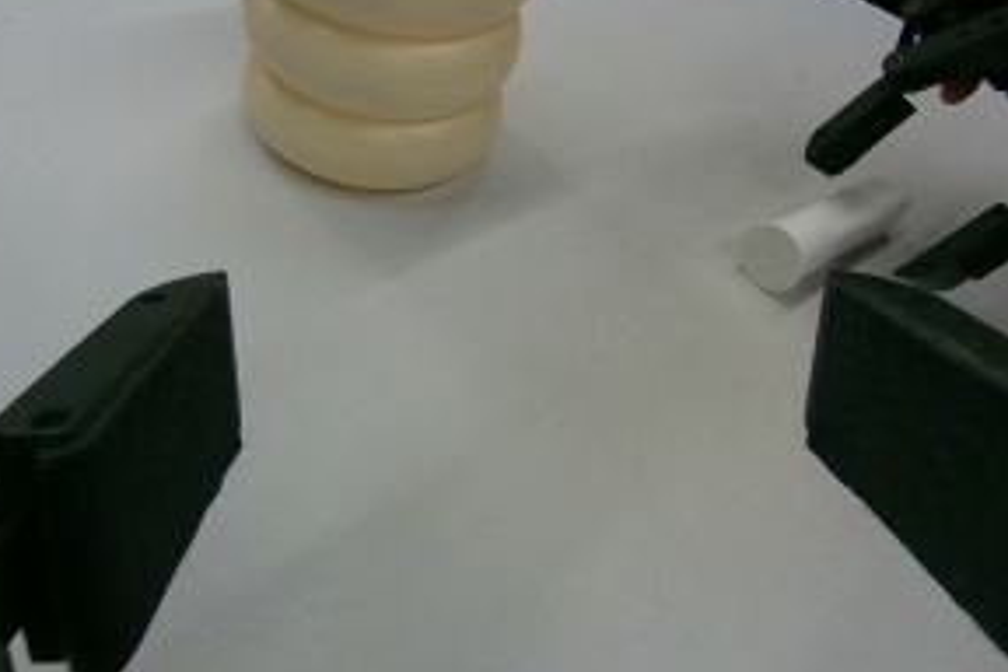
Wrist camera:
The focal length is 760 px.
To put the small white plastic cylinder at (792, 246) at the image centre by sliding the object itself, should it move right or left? left
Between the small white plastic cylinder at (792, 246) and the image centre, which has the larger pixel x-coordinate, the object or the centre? the object
